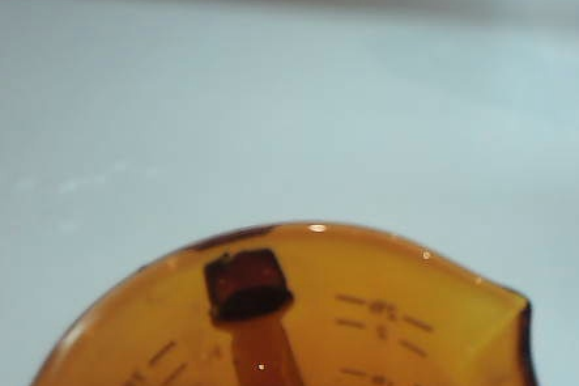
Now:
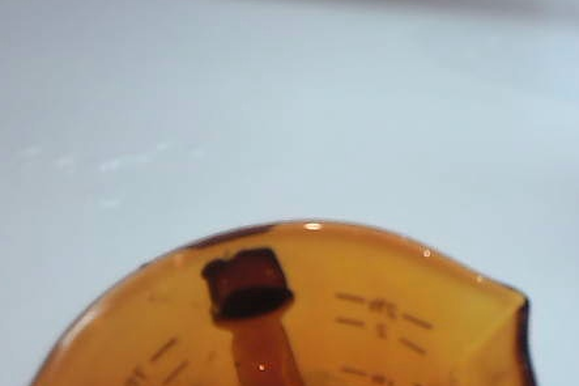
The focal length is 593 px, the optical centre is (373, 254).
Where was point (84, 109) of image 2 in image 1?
[46, 128]
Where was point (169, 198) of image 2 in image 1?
[131, 220]
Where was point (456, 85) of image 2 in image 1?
[412, 97]
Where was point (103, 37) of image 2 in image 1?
[64, 50]
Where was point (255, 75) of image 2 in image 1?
[216, 89]
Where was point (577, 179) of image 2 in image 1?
[523, 193]
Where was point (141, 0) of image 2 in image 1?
[102, 10]
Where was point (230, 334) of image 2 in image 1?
moved
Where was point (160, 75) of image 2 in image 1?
[121, 90]
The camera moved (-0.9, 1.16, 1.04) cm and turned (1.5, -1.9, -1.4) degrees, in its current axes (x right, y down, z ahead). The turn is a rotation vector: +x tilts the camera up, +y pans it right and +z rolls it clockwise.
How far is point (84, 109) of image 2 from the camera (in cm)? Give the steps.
In image 1: (46, 128)
Lens distortion: small
With the camera's turn undone = (46, 128) rotated by (-1.5, 1.9, 1.4) degrees = (76, 139)
Disparity in y = 139 - 109 = 30 px
Pixels from centre = 139 - 254 = -115 px
Depth = (focal length × move down - pixels from centre × move ahead) / disparity = (593 × 1.16 - (-115) × 1.04) / 30 = (687.88 - (-119.6)) / 30 = 807.48 / 30 = 26.9 cm
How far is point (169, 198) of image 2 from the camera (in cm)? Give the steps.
In image 1: (131, 220)
Lens distortion: small
With the camera's turn undone = (131, 220) rotated by (-1.5, 1.9, 1.4) degrees = (155, 230)
Disparity in y = 230 - 198 = 32 px
Pixels from centre = 230 - 254 = -24 px
Depth = (focal length × move down - pixels from centre × move ahead) / disparity = (593 × 1.16 - (-24) × 1.04) / 32 = (687.88 - (-24.96)) / 32 = 712.84 / 32 = 22.3 cm
